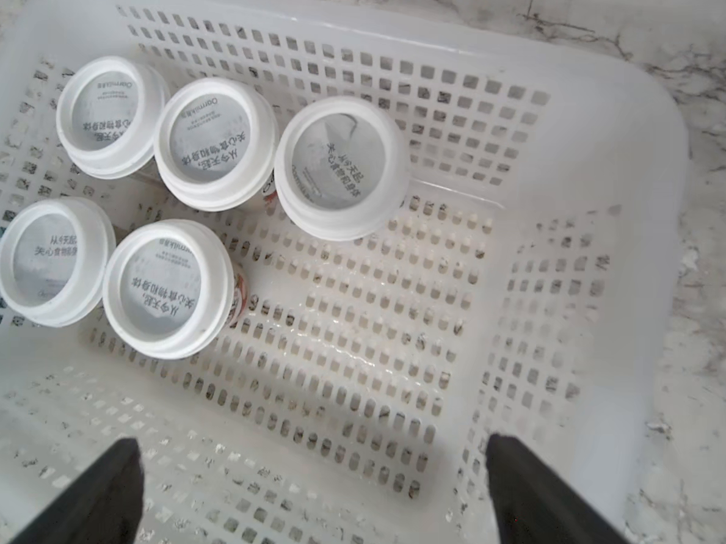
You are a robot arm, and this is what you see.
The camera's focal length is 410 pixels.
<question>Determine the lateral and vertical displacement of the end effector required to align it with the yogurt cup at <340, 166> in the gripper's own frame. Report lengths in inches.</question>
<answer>0.6 to the right and 0.9 up</answer>
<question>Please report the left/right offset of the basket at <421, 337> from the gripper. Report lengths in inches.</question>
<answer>2.9 to the right</answer>
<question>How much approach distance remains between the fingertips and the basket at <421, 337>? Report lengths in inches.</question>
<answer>5.7</answer>
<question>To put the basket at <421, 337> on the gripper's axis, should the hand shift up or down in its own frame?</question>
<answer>down</answer>
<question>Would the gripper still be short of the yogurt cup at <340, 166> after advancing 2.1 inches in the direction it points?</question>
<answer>Yes.</answer>
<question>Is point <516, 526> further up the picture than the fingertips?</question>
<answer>No.</answer>
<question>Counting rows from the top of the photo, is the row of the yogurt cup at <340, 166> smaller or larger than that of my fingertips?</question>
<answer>Smaller.</answer>
